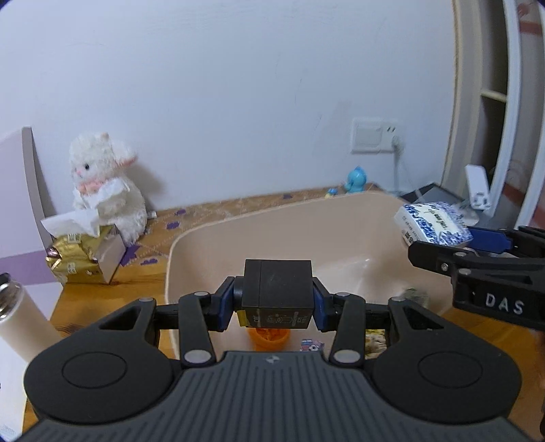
Relative to the spot at pixel (278,240), how far back does the spot at pixel (380,97) sit (m)? Leave out the unit.
=> 0.222
Who's closer to the camera, the spot at pixel (196,316) or the spot at pixel (423,63)?
=> spot at pixel (196,316)
What's the distance to the spot at pixel (217,209) from the camera position (m)? Leave out the unit.
=> 0.553
What is the distance between the camera and the spot at pixel (262,40) (m)? Leave out the unit.
=> 0.422
